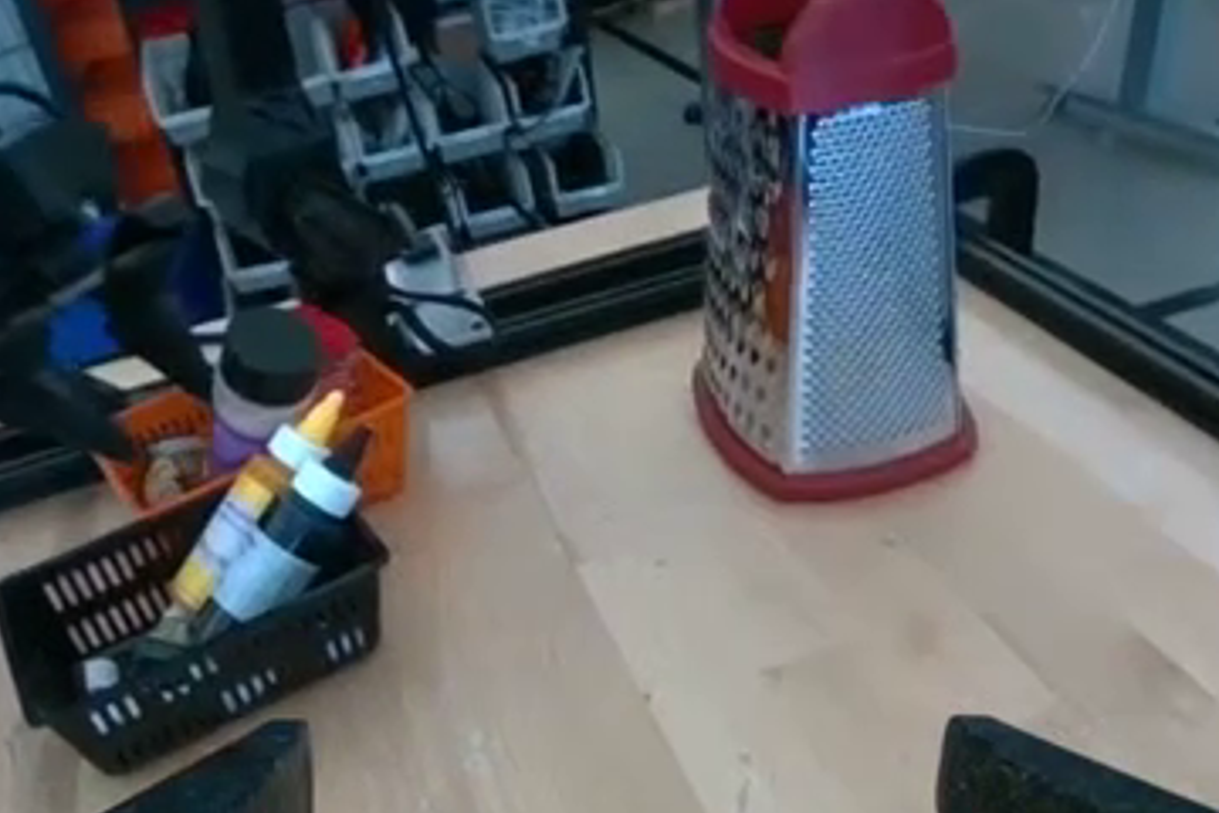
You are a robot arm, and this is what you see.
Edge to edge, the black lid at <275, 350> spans 0.043 metres.
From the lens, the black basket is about 0.514 metres away.
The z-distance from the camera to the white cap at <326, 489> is 0.472 metres.
